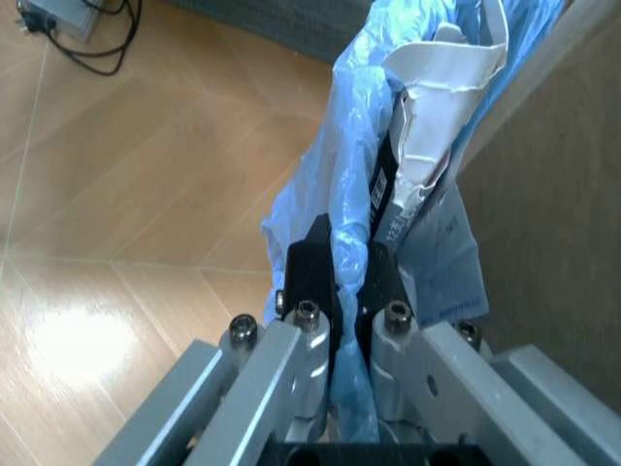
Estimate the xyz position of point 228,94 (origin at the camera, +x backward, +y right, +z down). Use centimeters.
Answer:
(-99.7, -25.5, -32.9)

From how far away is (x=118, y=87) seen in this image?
2.870 ft

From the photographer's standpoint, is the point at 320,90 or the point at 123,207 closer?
the point at 123,207

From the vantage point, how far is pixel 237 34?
1057mm

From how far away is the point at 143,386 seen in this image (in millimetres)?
742

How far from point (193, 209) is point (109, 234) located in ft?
0.689

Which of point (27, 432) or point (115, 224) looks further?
point (115, 224)

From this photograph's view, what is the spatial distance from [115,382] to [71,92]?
575 millimetres

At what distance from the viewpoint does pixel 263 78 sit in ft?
3.473

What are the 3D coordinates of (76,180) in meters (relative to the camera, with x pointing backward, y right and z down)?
(-0.788, -0.587, -0.100)

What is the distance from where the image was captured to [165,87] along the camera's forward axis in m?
0.925

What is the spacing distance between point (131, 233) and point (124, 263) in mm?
60

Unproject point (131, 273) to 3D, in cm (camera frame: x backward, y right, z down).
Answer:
(-79.1, -44.8, 7.5)

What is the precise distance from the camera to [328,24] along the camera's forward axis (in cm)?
106.0

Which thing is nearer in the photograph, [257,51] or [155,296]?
[155,296]

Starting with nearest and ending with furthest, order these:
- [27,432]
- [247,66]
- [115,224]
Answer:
[27,432]
[115,224]
[247,66]

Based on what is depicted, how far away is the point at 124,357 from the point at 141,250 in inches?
7.83

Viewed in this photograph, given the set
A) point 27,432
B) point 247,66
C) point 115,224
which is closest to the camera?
point 27,432

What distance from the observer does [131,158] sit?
2.779 feet

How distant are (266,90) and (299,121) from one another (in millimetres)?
133

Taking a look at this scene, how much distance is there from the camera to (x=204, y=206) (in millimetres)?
896

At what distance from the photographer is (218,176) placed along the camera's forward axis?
3.052 ft

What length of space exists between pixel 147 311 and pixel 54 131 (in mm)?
416
